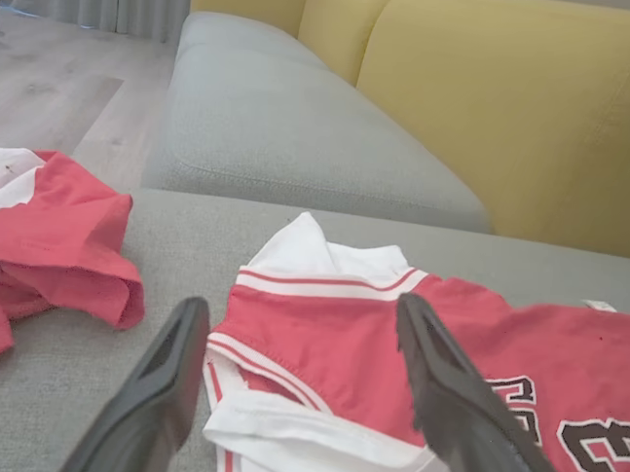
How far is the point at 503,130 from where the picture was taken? 88.3 centimeters
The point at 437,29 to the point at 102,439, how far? 130.9 centimeters
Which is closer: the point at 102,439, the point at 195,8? the point at 102,439
